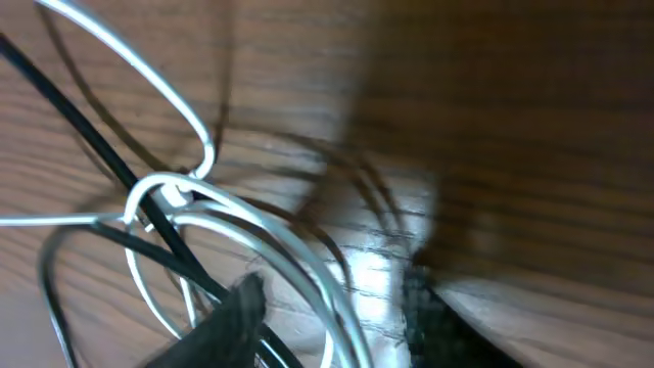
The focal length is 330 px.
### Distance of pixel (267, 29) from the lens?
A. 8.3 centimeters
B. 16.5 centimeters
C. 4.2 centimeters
A

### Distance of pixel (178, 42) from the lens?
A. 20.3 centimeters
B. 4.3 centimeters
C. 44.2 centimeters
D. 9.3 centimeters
D

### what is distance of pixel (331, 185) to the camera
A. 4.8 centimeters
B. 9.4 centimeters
B

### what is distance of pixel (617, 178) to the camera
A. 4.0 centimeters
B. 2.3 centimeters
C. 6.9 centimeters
C

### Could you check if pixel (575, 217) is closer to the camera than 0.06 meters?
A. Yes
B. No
B

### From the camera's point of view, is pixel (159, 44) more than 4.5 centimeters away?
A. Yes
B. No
A

